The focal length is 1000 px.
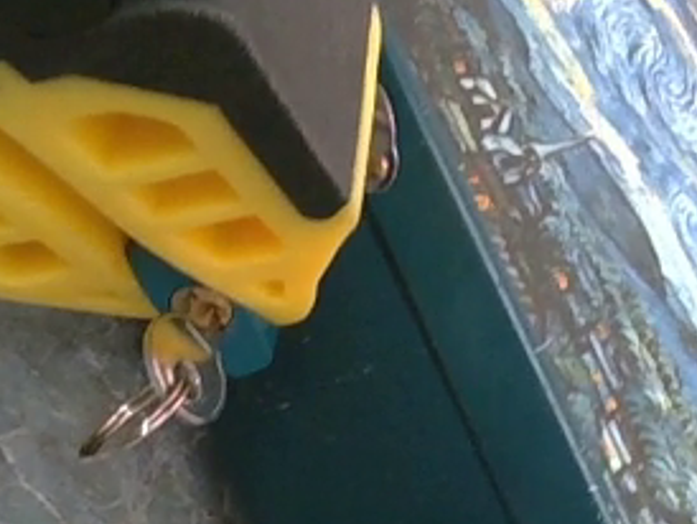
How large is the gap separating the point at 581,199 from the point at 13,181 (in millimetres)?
99

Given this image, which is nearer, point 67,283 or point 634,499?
point 67,283

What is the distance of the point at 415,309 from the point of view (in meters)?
0.149

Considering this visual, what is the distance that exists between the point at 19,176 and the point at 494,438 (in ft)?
0.263

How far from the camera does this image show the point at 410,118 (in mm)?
145

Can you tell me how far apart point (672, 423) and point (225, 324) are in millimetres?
73

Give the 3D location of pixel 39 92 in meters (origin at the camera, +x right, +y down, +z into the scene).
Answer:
(-0.025, -0.013, 0.078)

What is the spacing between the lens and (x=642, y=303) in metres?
0.164

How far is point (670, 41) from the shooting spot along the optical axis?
8.59 inches

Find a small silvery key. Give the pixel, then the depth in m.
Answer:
[174,375], 0.136 m

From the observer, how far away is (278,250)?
0.359 feet

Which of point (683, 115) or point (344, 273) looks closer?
point (344, 273)

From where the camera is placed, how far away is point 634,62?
202mm

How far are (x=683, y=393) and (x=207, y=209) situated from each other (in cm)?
9.5

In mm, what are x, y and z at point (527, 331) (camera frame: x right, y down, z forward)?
(25, 10, 141)

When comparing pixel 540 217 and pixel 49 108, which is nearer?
pixel 49 108

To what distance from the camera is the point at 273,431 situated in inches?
7.10

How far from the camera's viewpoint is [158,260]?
4.49 inches
